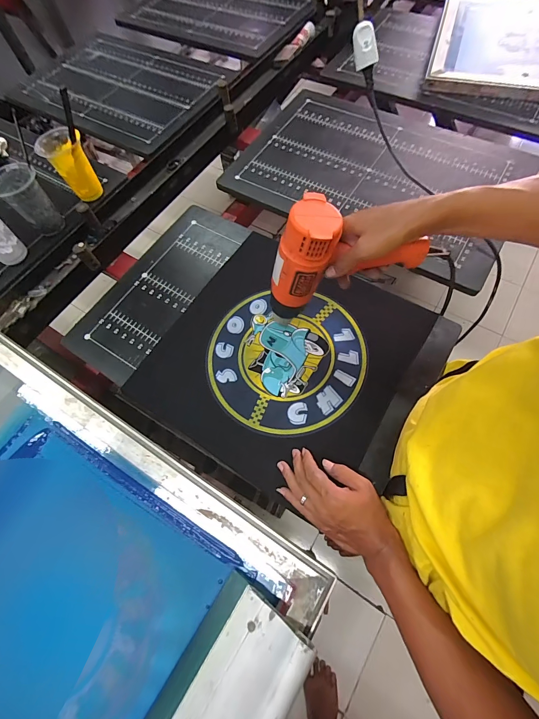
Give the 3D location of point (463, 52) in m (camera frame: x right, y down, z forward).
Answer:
(0.517, -0.818, 0.839)

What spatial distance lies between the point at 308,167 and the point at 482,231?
0.501 meters

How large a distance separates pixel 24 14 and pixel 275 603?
110.38 inches

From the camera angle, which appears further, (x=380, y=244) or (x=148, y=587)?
(x=148, y=587)

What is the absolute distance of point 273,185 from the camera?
2.345ft

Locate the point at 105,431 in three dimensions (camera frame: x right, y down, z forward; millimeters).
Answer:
(-232, 102, 444)

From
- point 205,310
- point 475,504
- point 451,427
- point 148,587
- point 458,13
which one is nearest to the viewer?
point 475,504

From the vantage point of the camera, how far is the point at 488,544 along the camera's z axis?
228 millimetres

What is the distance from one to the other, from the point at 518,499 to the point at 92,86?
138.4cm

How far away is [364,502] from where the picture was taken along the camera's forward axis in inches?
15.35

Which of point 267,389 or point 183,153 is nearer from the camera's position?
point 267,389

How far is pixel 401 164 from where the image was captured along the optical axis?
0.697 meters

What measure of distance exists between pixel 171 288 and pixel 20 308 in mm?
278

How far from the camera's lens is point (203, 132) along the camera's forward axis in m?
0.793

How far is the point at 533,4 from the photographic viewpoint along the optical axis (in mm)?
970

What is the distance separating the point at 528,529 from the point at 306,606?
0.286 meters

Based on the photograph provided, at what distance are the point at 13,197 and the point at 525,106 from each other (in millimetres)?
1173

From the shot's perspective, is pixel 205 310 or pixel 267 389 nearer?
pixel 267 389

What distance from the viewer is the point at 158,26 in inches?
41.74

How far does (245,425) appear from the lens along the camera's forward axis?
497 millimetres

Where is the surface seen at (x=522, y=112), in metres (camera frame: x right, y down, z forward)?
(0.617, -0.602, 0.767)

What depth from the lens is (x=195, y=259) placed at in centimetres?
63.8

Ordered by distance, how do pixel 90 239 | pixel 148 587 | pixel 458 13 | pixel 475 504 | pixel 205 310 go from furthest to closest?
pixel 458 13
pixel 90 239
pixel 205 310
pixel 148 587
pixel 475 504
